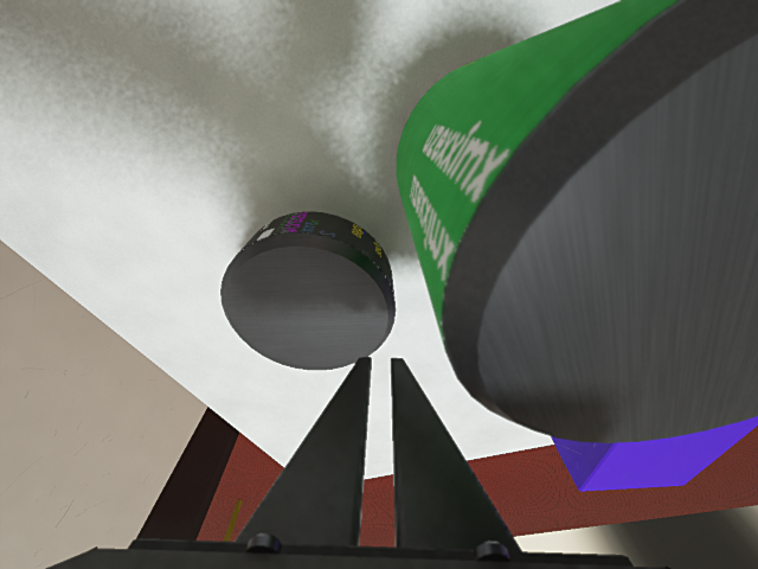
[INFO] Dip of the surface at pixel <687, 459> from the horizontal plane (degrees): 0
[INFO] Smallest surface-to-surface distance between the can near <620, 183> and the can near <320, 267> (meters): 0.022
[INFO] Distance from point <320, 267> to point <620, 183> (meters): 0.103
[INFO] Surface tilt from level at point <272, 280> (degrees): 0
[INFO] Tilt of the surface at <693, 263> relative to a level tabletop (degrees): 0
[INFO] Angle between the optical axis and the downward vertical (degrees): 34
